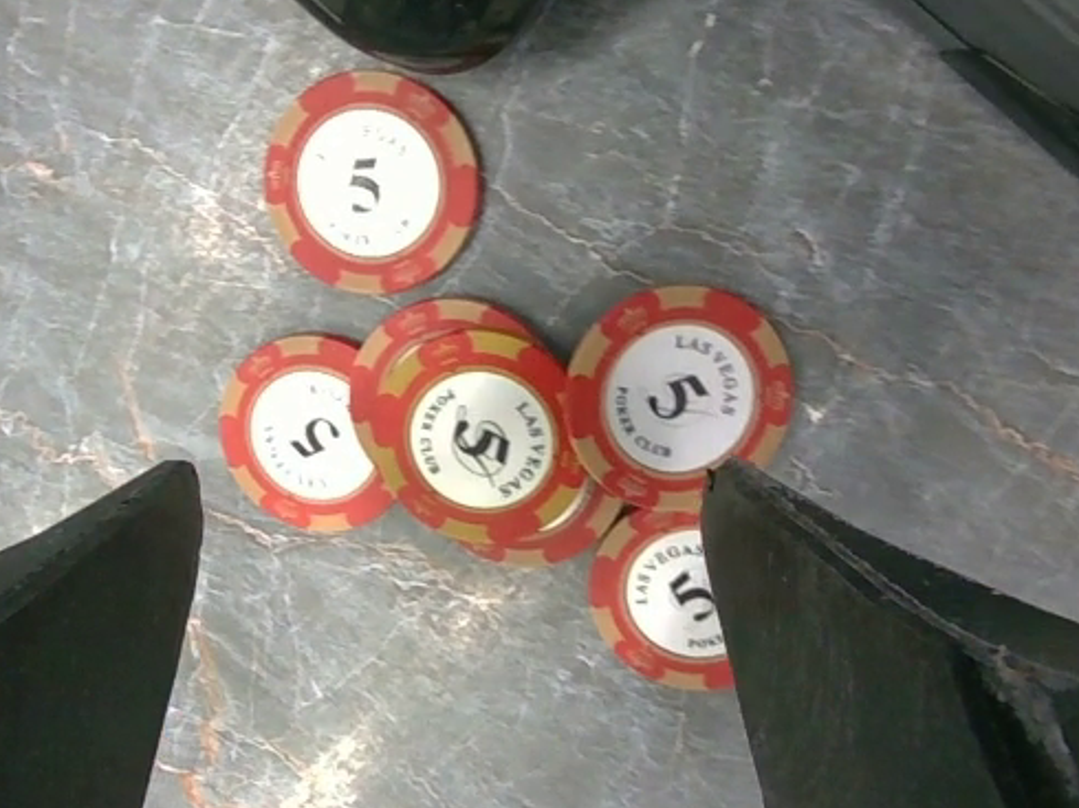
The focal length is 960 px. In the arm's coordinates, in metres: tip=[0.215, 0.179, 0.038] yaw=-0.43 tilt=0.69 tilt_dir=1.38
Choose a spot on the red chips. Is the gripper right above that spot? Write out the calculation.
Red chips: at (478, 434)
Spot straight below the gripper: (475, 437)
Error right in the picture: about 0.001 m
Error up in the picture: about 0.000 m
Picture right, in the arm's axes = (cos(yaw), sin(yaw)) = (cos(-0.43), sin(-0.43)) = (0.909, -0.417)
Picture up, in the arm's axes = (-sin(yaw), cos(yaw)) = (0.417, 0.909)
Move = error right * picture right + error up * picture up = 0.001 * (0.909, -0.417) + 0.000 * (0.417, 0.909) = (0.001, 0.000) m
Goal = tip + move = (0.215, 0.179) + (0.001, 0.000) = (0.216, 0.179) m
Length of the move = sqrt(0.001^2 + 0.000^2) = 0.001 m
Lined up (within 0.02 m)? 0.001 < 0.02, so yes
